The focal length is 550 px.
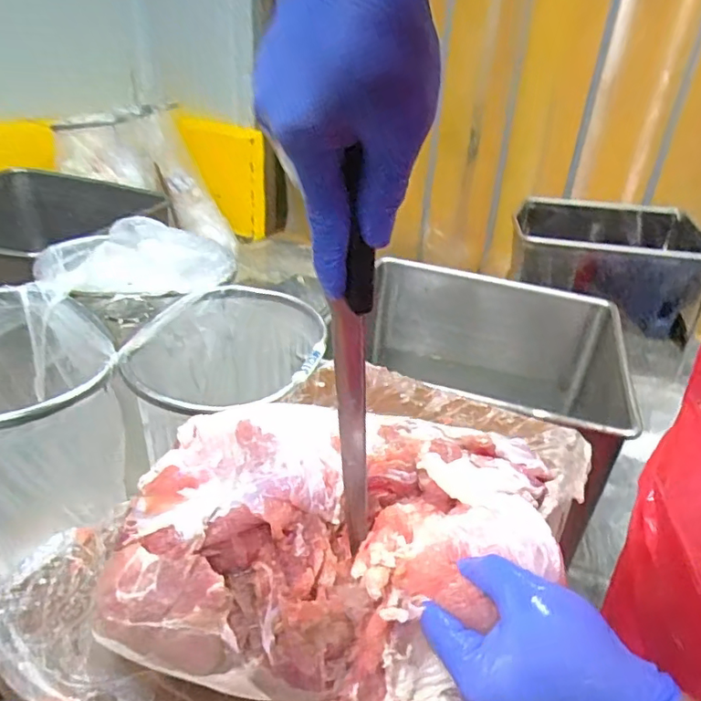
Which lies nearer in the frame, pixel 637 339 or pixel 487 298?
pixel 487 298

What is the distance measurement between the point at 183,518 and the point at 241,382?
0.810m

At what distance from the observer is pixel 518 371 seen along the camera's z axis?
1.541m

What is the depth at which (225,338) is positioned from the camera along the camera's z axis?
1.076 meters

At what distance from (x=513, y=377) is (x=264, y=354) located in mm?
761

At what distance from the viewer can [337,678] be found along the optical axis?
0.357m

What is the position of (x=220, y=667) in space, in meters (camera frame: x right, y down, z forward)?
(-0.085, 0.210, 0.356)

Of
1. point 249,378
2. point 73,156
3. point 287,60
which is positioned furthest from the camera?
point 73,156

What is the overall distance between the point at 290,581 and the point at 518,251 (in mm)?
1609

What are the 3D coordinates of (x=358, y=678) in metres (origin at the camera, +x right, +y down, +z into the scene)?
(0.006, 0.219, 0.353)

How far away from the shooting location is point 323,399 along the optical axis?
0.807 metres

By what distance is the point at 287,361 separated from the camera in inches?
45.67

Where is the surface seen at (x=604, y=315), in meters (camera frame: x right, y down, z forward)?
(0.678, -0.090, 1.441)

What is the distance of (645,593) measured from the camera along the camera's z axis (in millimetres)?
446

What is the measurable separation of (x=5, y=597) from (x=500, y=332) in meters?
1.324

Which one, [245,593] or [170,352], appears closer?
[245,593]

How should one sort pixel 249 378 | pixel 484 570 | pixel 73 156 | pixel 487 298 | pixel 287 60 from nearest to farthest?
pixel 287 60
pixel 484 570
pixel 249 378
pixel 487 298
pixel 73 156

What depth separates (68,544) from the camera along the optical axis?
52.3cm

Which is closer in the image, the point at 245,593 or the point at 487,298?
the point at 245,593

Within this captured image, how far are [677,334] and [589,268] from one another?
1058 millimetres

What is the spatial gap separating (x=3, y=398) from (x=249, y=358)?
0.425m

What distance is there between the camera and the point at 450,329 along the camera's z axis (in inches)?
62.12

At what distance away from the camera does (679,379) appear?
6.733 feet
